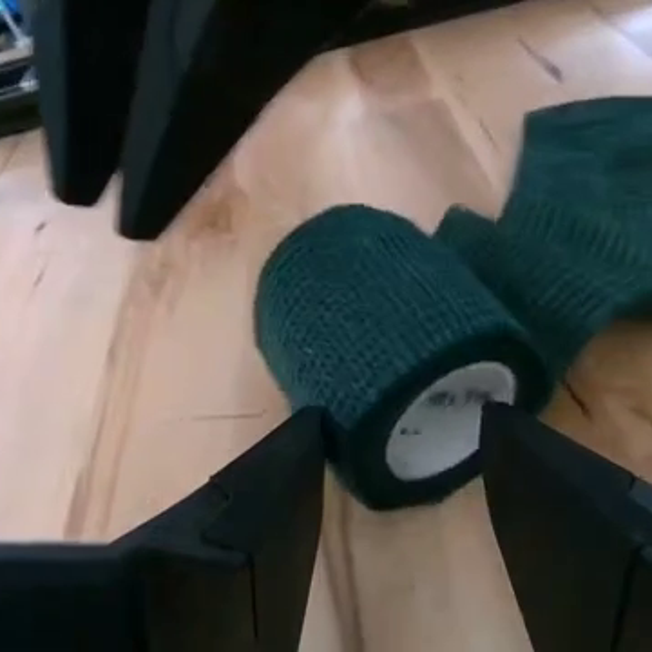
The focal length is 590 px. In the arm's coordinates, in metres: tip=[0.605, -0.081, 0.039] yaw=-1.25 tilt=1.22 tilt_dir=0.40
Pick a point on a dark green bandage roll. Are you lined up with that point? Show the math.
Dark green bandage roll: pixel (392, 343)
Where the gripper would land if lowered vertically: (408, 434)
Offset right in the image: about 0.000 m
Offset up in the image: about 0.010 m
Image right, in the arm's axes = (cos(yaw), sin(yaw)) = (cos(-1.25), sin(-1.25)) = (0.315, -0.949)
Image up, in the arm's axes = (-sin(yaw), cos(yaw)) = (0.949, 0.315)
Move = offset right * image right + offset up * image up = 0.000 * (0.315, -0.949) + 0.010 * (0.949, 0.315) = (0.009, 0.003) m
New position = tip + move = (0.605, -0.081) + (0.009, 0.003) = (0.614, -0.078) m
Distance to move = sqrt(0.009^2 + 0.003^2) = 0.009 m
Lined up (within 0.02 m)? 0.009 < 0.02, so yes
